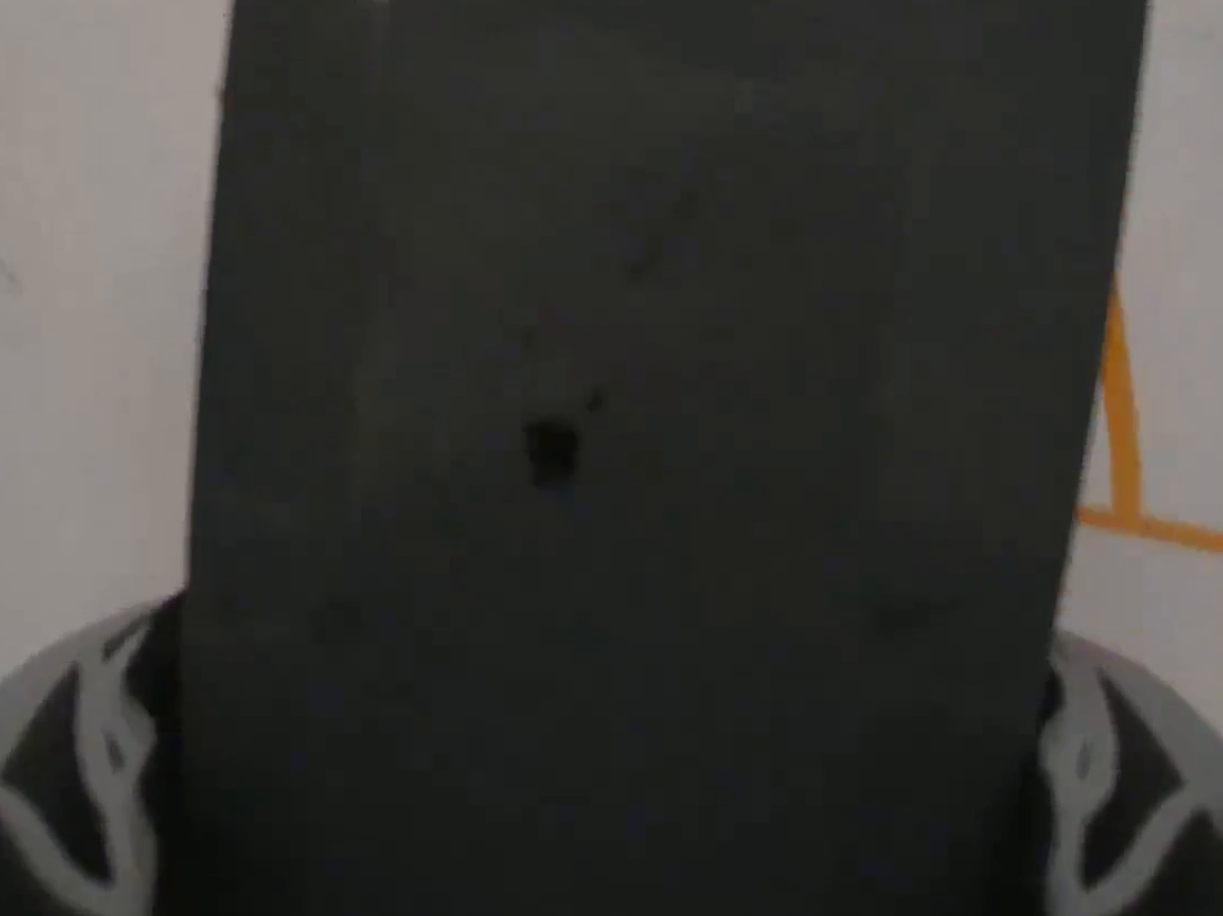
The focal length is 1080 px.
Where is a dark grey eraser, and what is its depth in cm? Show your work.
Pixel: (668, 359)
Edges: (201, 351), (1085, 455)
Span in pixels = √((1085 − 201)² + (455 − 351)²) = 890 px
Physical span ≈ 7.1 cm
Distance = focal length × physical span / span in pixels = 1080 × 7.1 / 890 = 8.6 cm
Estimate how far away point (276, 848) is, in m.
0.09
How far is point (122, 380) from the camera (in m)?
0.10
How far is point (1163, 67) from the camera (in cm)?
9.5
